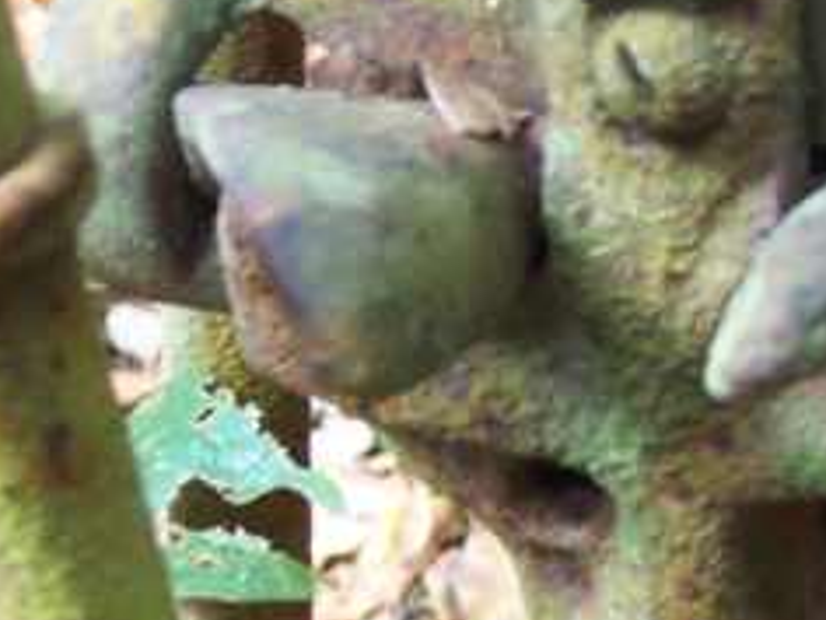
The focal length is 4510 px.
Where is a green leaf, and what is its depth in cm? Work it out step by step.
Position in the image: (215, 450)
Endpoints: (131, 418), (341, 495)
Span in the image = sqrt((341 - 131)**2 + (495 - 418)**2) = 224 px
True span ~ 2.9 cm
Depth = focal length * true span / span in the image = 4510 * 2.9 / 224 = 58.4 cm
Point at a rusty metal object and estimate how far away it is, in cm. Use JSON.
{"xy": [736, 78], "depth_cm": 44.5}
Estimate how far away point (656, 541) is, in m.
0.47
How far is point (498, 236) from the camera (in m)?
0.45
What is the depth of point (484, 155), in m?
0.45
